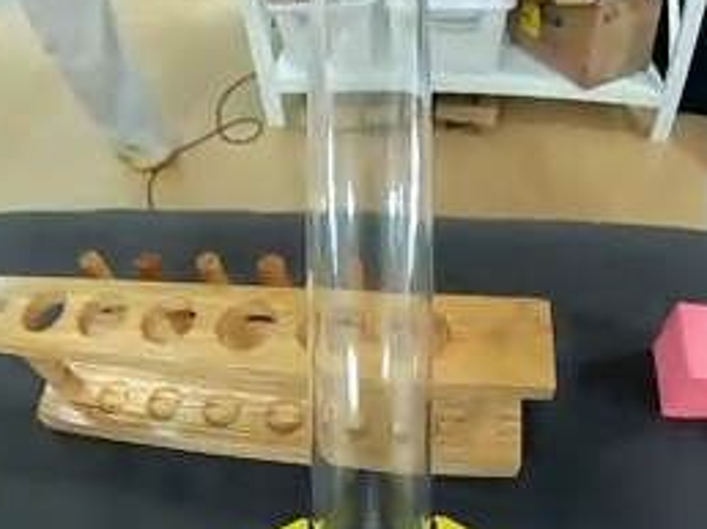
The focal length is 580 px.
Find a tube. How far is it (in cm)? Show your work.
Location: (374, 333)
Edge pixels: (311, 366), (432, 364)
Apparent span = √((432 - 311)² + (366 - 364)²) = 121 px
Actual span ≈ 2.2 cm
Distance = focal length · actual span / apparent span = 580 · 2.2 / 121 = 10.5 cm
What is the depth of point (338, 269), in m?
0.102
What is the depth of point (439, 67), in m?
1.440
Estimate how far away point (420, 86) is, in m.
0.105
